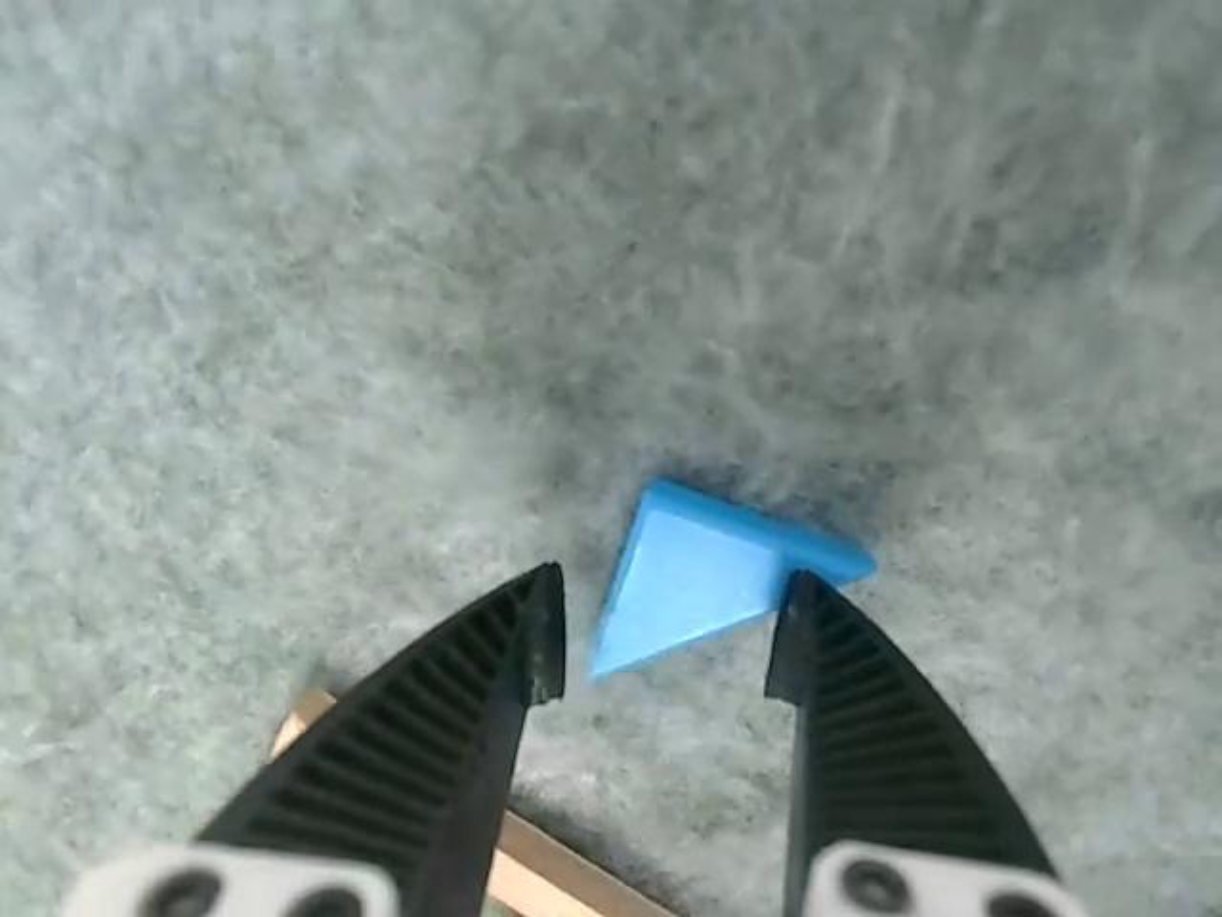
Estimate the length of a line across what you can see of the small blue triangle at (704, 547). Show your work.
Actual size ≈ 2.0 cm
Opposite edges: (682, 488), (734, 626)
Apparent size = √((734 − 682)² + (626 − 488)²) = 147 px
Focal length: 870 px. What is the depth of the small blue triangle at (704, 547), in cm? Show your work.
Depth = focal length × actual size / apparent size = 870 × 2.0 / 147 = 11.8 cm
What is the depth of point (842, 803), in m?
0.083
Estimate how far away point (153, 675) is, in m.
0.166
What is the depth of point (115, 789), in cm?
17.9
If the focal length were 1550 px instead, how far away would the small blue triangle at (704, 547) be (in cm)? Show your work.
Depth = focal length × actual size / apparent size = 1550 × 2.0 / 147 = 21.1 cm
